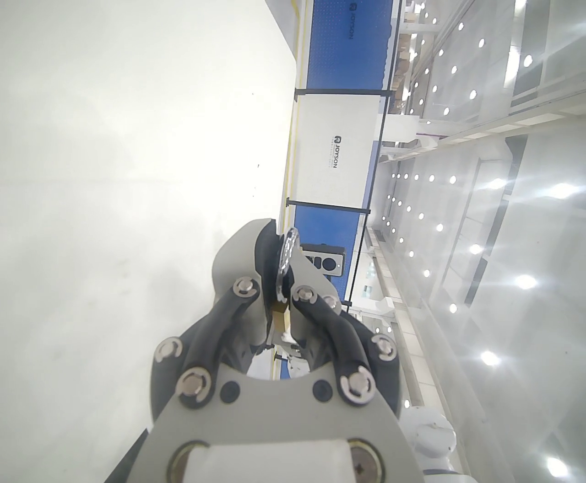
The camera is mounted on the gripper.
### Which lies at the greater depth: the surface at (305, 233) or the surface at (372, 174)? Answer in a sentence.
Of the surface at (305, 233) and the surface at (372, 174), the one sitting further away is the surface at (305, 233).

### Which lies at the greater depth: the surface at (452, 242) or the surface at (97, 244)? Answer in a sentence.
Of the surface at (452, 242) and the surface at (97, 244), the one sitting further away is the surface at (452, 242).

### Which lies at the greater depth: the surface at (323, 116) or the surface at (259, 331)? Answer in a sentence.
Of the surface at (323, 116) and the surface at (259, 331), the one sitting further away is the surface at (323, 116).

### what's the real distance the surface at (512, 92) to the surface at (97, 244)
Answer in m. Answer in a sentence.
Going straight from the surface at (512, 92) to the surface at (97, 244) covers 5.80 metres.

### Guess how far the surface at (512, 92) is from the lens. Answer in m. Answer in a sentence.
The camera sees the surface at (512, 92) at a depth of 3.36 metres.

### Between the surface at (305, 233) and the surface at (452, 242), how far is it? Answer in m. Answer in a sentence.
The distance of the surface at (452, 242) from the surface at (305, 233) is about 4.03 metres.

